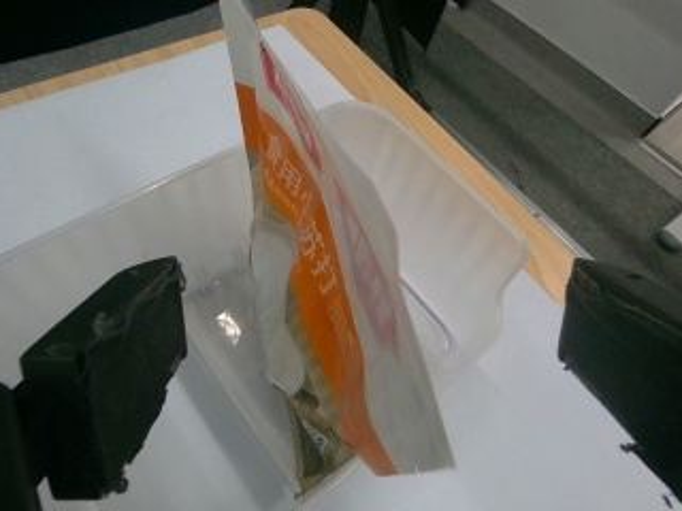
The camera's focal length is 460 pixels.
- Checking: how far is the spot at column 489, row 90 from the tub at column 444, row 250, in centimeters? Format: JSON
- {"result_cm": 131.3}
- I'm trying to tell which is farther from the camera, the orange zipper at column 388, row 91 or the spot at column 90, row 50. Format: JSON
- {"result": null}
